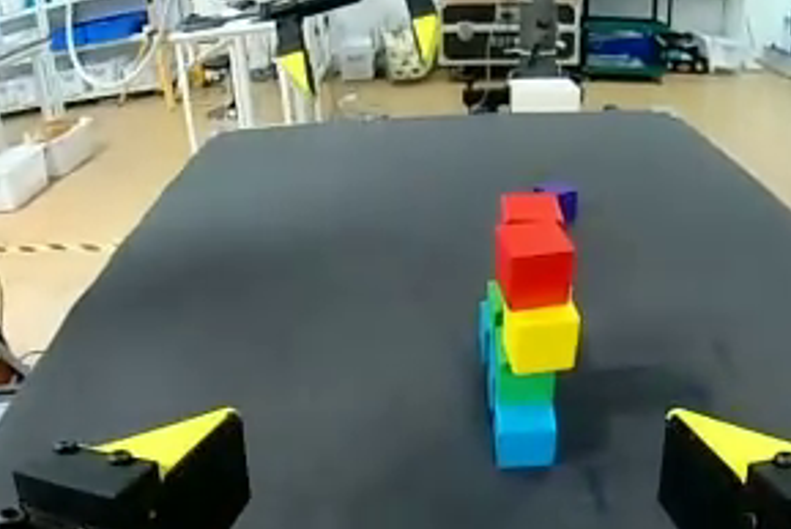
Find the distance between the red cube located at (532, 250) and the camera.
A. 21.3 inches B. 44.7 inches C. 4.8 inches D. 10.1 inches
D
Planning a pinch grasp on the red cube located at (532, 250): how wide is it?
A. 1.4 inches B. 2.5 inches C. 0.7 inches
A
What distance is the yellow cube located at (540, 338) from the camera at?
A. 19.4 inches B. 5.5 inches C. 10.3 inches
C
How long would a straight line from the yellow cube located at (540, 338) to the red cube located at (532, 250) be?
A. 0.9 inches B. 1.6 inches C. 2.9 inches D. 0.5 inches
B
